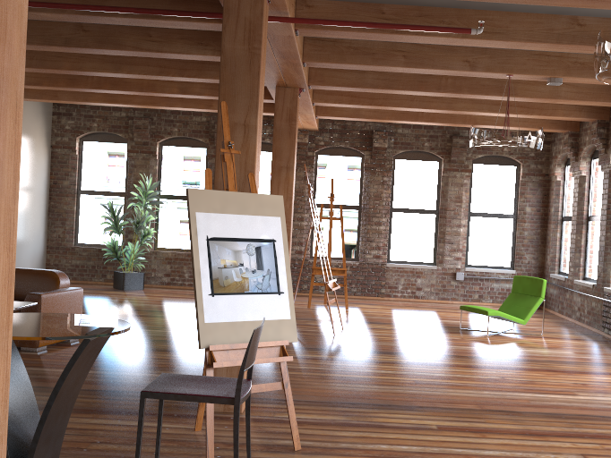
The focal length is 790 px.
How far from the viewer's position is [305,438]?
16.8 feet

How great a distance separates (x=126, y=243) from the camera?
15.1 m

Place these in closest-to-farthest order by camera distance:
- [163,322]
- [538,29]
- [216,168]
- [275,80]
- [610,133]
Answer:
[216,168]
[538,29]
[275,80]
[163,322]
[610,133]

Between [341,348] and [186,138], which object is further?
[186,138]

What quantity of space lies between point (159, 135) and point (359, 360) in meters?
8.18

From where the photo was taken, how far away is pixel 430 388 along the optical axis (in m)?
6.88

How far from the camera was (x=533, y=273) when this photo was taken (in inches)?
580

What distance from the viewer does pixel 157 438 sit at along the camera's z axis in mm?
3464

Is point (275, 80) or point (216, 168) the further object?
point (275, 80)

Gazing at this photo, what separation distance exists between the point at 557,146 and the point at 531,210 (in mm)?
1345

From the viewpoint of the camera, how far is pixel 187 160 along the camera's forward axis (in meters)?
15.2

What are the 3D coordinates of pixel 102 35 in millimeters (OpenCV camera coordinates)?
(-2167, -2078, 8691)

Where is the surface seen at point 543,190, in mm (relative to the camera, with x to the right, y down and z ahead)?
(4483, -736, 14721)

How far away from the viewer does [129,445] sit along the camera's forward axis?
4822mm

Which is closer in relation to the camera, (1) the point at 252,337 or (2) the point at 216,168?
(1) the point at 252,337

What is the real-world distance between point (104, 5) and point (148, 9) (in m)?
0.36

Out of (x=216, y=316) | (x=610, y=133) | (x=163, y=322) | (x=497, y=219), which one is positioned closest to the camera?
(x=216, y=316)

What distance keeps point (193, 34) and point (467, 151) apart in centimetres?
745

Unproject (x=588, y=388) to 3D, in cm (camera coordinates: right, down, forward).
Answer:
(261, 148, 718)

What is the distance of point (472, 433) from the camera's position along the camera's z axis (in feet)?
17.8

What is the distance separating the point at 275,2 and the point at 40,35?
12.0 feet

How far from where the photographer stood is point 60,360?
7442 mm

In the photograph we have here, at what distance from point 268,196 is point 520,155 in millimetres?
10560
